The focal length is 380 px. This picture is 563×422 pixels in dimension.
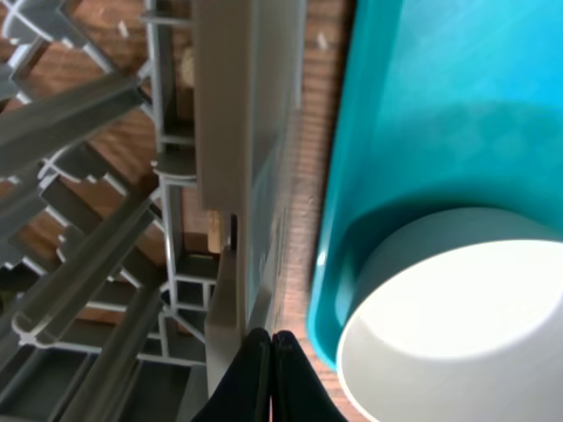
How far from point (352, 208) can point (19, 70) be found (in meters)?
0.15

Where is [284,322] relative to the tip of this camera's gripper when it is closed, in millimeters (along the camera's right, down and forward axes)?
(5, 31, 126)

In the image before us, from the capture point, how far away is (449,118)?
0.508 ft

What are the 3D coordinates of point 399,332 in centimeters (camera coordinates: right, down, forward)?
(6.3, 6.5, 20.5)

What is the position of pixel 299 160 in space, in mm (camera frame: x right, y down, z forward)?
(8, -23, 170)

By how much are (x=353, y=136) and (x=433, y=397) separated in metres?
0.14

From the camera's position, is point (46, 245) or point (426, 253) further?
point (46, 245)

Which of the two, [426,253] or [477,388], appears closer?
[426,253]

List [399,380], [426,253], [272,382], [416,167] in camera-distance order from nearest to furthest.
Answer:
[272,382] < [426,253] < [416,167] < [399,380]

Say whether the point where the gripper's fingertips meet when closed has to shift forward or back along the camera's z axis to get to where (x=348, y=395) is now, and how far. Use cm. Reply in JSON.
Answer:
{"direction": "forward", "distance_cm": 6.8}

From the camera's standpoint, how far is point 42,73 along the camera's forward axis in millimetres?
156

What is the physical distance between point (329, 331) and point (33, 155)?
163 millimetres

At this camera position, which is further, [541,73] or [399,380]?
[399,380]

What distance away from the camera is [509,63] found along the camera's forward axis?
0.470ft

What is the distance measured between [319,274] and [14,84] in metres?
0.16

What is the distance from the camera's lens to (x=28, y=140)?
0.336 ft

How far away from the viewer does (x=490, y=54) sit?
14.2 cm

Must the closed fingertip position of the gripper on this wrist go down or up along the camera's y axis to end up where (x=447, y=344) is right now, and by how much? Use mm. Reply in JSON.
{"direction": "down", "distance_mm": 38}

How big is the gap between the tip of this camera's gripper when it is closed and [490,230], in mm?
97

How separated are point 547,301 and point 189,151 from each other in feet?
0.59

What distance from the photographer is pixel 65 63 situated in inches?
6.07

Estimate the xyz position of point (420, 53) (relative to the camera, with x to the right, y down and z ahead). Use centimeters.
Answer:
(5.2, -5.9, 14.4)

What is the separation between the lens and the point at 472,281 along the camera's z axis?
0.619 feet

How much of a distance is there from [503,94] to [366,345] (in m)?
0.13

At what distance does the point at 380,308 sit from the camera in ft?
0.66

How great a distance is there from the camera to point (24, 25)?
0.470 ft

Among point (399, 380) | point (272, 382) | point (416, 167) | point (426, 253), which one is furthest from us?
point (399, 380)
